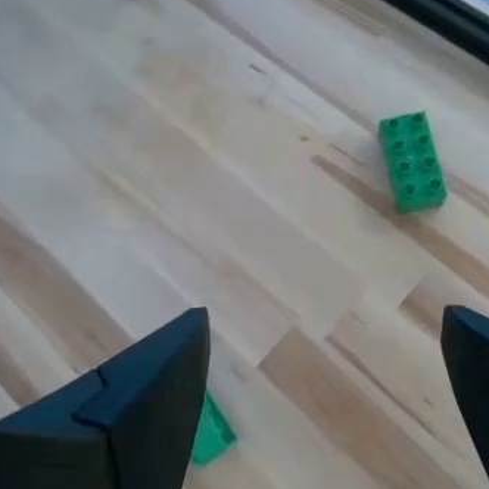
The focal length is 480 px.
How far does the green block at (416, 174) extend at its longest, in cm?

Estimated 6.7 centimeters.

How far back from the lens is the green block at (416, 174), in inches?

It's roughly 12.5 inches from the lens.

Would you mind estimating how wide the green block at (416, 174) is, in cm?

About 3.2 centimeters across.

